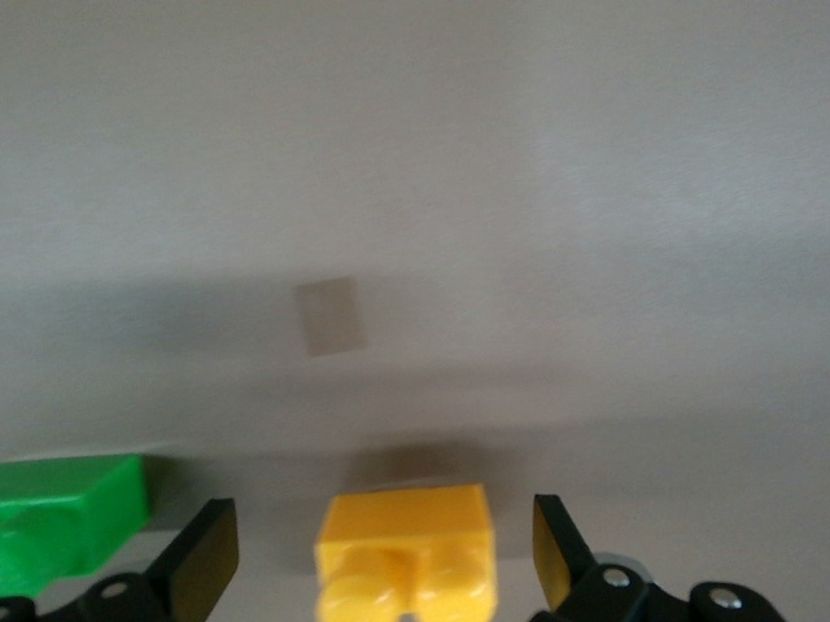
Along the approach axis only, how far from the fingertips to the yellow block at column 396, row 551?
~0.012 meters.
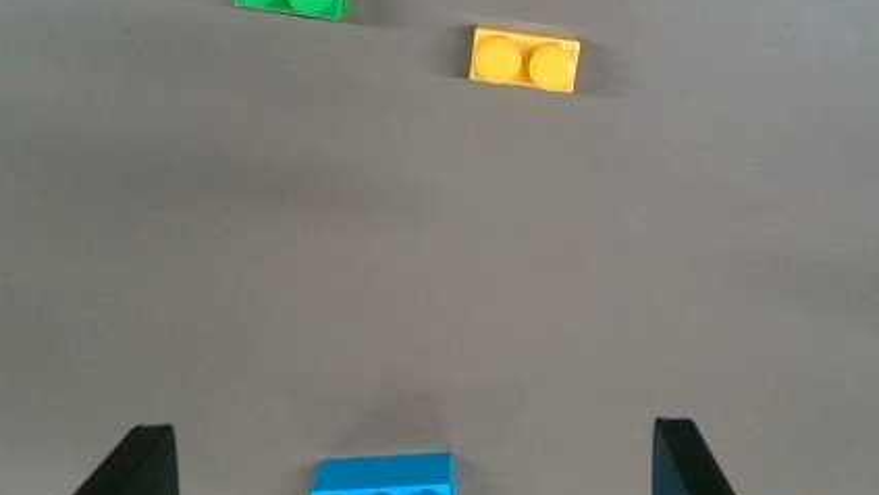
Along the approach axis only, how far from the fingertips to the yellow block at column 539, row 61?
~0.306 meters.
